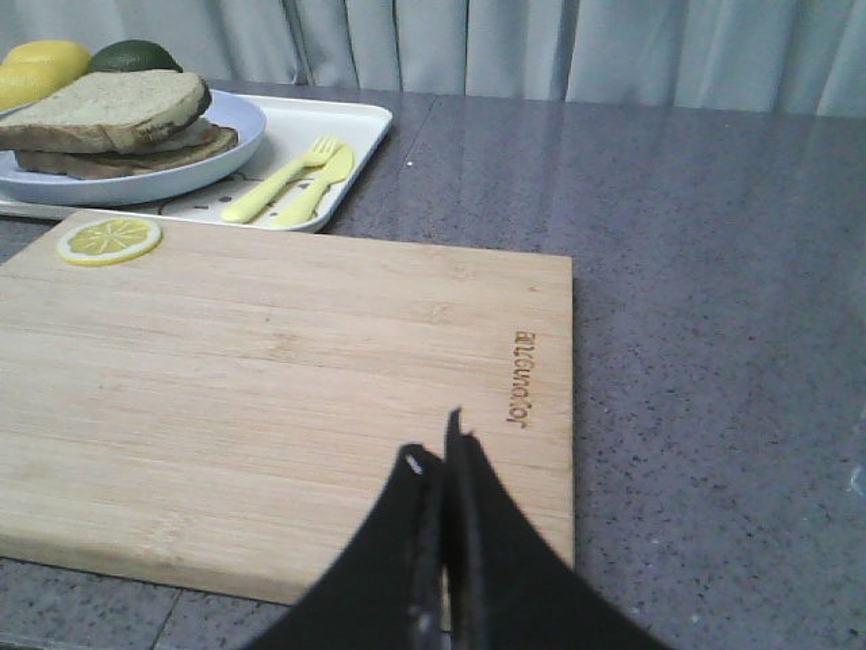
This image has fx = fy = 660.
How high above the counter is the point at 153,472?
1.5 cm
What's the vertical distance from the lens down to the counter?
21.8 cm
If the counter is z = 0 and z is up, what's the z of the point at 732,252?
0.0 cm
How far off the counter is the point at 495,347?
1.7 cm
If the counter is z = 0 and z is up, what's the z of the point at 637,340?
0.0 cm
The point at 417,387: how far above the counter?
1.7 cm
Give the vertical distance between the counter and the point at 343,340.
1.7 cm
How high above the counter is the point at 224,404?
1.6 cm
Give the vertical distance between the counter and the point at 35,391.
1.6 cm
